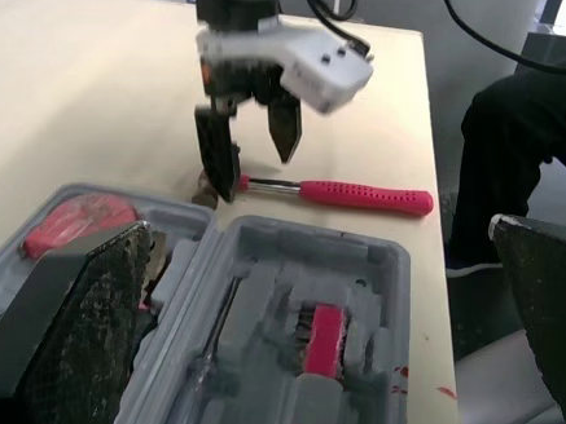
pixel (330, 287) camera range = 0.302m
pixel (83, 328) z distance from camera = 0.071m
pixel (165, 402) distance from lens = 0.244m
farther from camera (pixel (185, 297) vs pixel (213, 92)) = pixel (213, 92)
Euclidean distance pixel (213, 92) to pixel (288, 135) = 0.070m
